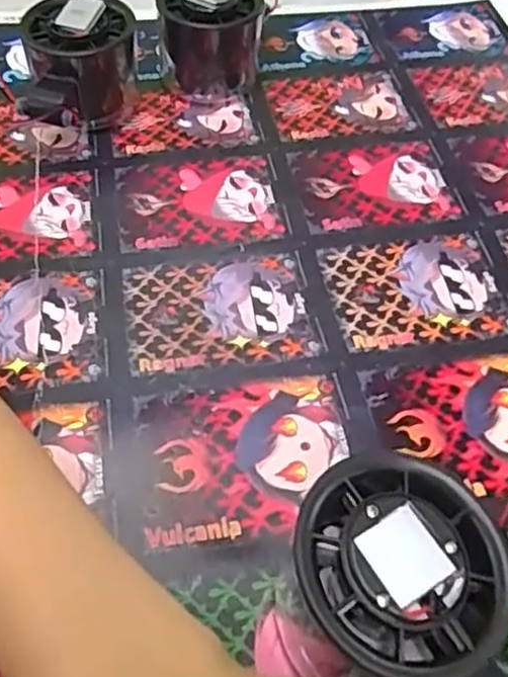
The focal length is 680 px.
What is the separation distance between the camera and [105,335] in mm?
290

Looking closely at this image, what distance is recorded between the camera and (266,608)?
24.3 centimetres

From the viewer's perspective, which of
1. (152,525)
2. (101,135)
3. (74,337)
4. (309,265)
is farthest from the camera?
(101,135)

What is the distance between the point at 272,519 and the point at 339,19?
1.075ft

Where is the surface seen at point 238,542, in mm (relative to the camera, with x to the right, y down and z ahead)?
(-6, 68, 253)

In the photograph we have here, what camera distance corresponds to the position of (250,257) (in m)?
0.320

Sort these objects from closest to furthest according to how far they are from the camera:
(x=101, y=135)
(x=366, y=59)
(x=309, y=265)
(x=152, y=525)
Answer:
(x=152, y=525) → (x=309, y=265) → (x=101, y=135) → (x=366, y=59)

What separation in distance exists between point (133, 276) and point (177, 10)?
14.9 centimetres

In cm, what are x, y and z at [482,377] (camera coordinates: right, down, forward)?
(9.5, 1.5, 29.6)

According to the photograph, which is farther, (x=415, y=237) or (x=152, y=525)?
(x=415, y=237)

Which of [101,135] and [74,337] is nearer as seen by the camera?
[74,337]

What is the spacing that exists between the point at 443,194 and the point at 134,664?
10.13 inches

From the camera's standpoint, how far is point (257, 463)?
26.6cm

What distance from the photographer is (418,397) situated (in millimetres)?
288

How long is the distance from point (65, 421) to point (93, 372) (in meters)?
0.023

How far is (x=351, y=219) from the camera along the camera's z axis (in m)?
0.337

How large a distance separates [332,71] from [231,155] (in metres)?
0.100

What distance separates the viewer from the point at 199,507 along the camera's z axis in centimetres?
25.7

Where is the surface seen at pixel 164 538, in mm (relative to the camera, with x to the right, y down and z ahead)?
(-31, 66, 250)

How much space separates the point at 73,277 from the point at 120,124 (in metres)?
0.107

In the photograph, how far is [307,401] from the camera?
0.281 metres

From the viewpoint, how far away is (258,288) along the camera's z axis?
1.016ft

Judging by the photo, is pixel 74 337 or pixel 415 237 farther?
pixel 415 237
